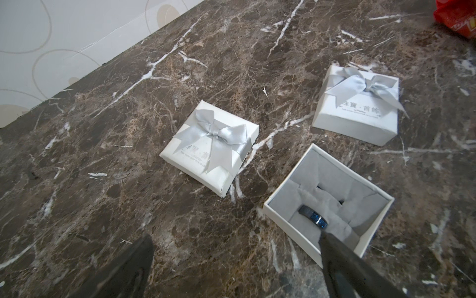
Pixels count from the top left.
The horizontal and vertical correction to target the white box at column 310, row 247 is 2.3 inches right and 1.6 inches down.
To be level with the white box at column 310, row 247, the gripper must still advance 0.9 inches.
